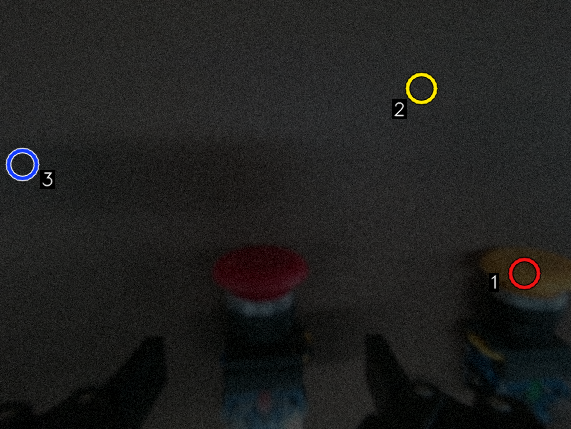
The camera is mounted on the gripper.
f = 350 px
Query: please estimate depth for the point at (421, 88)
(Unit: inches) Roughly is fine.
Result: 6 inches.
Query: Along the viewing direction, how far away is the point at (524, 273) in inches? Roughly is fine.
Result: 6 inches.
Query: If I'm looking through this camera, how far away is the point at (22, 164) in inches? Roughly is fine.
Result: 5 inches.
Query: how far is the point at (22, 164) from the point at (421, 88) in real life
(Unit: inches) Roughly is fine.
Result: 7 inches.
